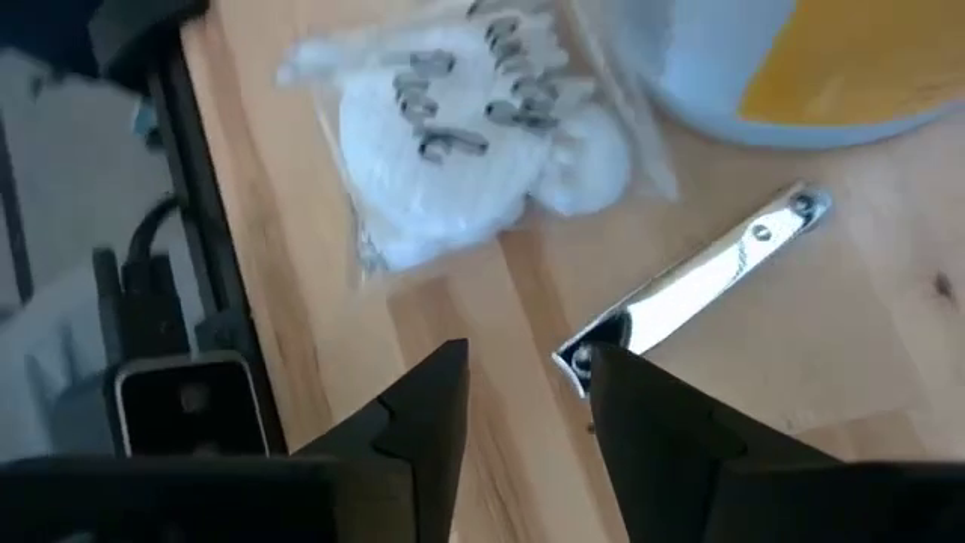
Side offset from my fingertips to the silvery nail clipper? right: 4.8 cm
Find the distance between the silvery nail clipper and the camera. about 13.2 cm
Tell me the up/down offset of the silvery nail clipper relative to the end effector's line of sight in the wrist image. up: 0.6 cm
